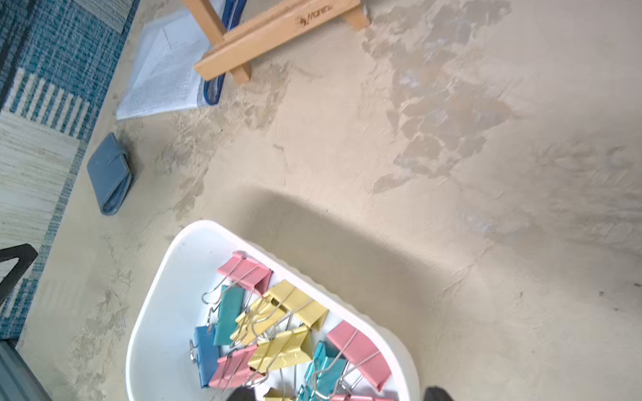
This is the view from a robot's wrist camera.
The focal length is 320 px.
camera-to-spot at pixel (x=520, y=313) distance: 19.8 centimetres.
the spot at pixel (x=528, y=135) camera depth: 22.6 centimetres.
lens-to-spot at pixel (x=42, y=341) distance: 51.7 centimetres.
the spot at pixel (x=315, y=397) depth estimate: 23.9 centimetres.
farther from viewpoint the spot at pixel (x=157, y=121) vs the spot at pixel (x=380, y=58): The spot at pixel (x=157, y=121).
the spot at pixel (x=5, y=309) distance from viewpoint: 59.2 centimetres.
